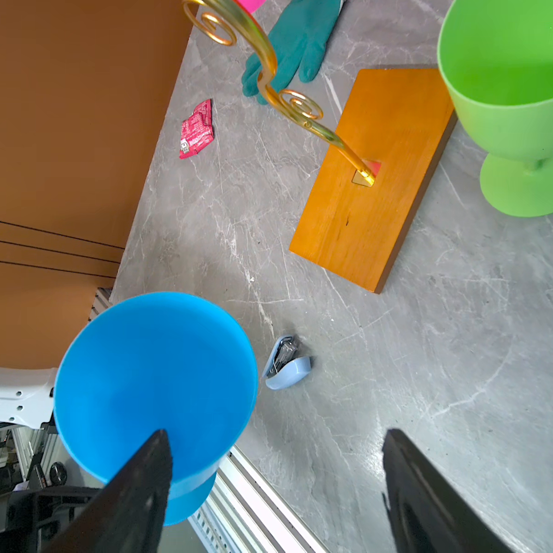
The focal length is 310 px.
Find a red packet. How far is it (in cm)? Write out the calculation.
Location: (199, 123)
Edge pixels: (196, 154), (199, 104)
Size in the image = √((199 − 196)² + (154 − 104)²) = 50 px
Actual size ≈ 8.6 cm
Depth = focal length × actual size ÷ size in the image = 310 × 8.6 ÷ 50 = 53.3 cm
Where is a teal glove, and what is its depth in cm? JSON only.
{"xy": [306, 21], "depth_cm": 41.9}
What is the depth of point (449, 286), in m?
0.28
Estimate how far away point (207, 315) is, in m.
0.16
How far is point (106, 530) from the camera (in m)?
0.06
